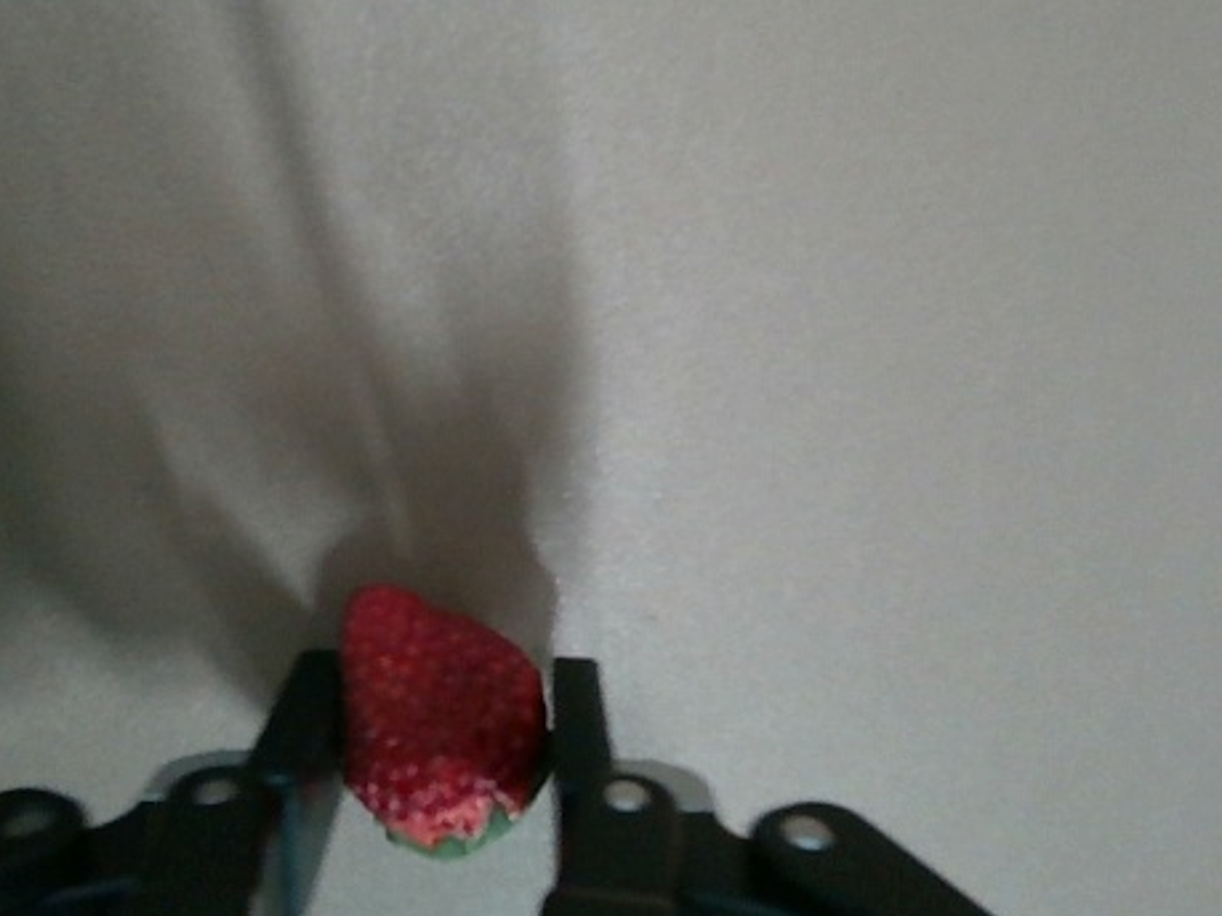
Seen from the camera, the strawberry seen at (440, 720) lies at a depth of 0.140 meters.
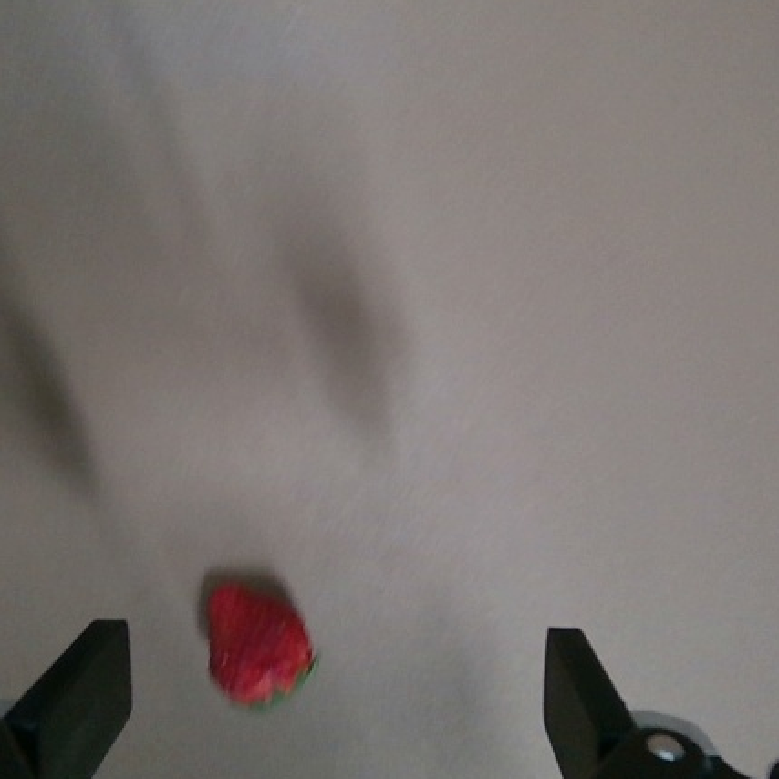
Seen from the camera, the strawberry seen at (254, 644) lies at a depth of 0.211 meters.
